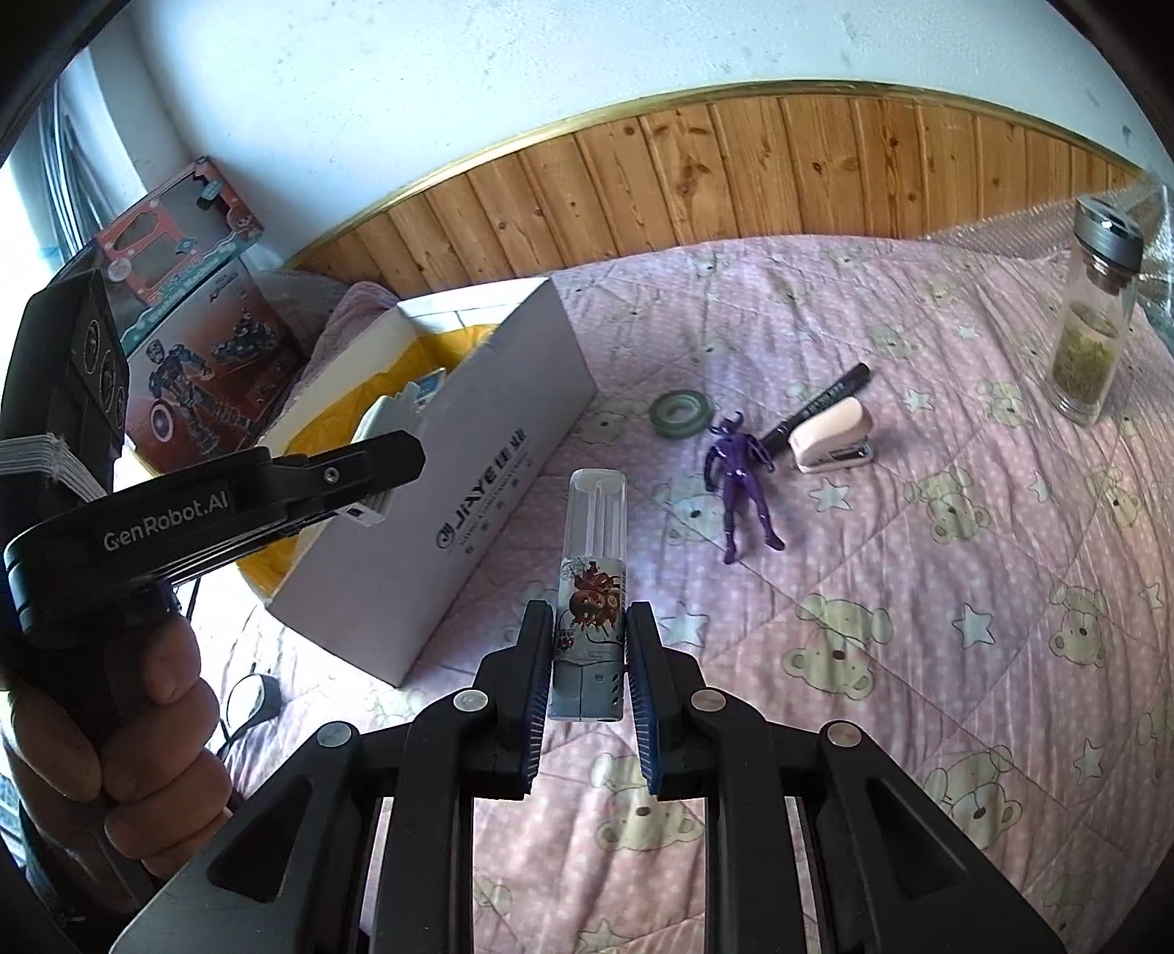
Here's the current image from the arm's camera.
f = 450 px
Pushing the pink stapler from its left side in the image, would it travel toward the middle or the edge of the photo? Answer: The edge.
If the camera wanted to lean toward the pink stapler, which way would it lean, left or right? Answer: Right.
